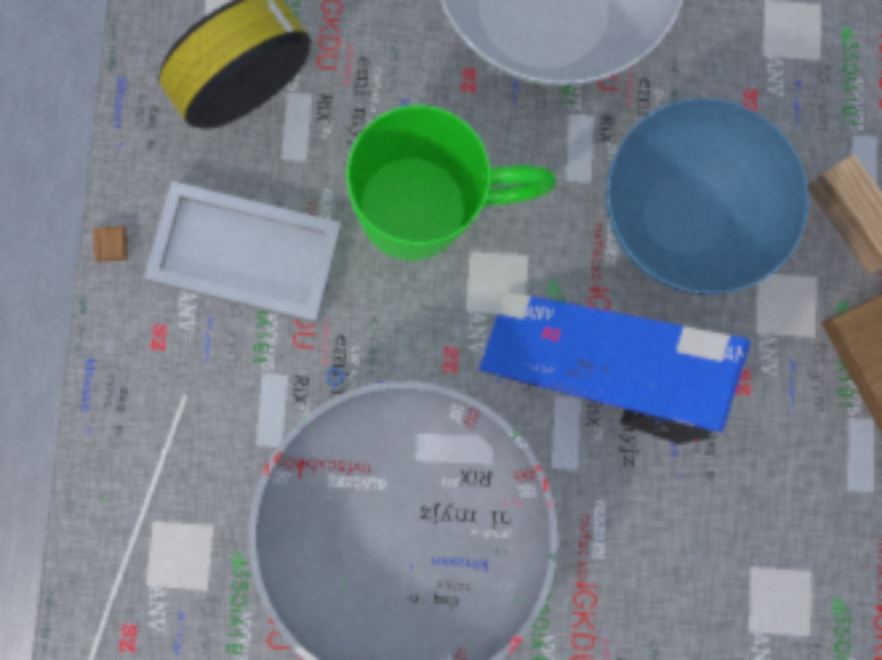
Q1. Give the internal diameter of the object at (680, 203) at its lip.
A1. 10.8 cm

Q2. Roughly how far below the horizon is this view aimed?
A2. 81 degrees

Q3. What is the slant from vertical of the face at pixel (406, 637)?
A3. 53 degrees

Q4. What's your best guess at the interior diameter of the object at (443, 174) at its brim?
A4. 7.3 cm

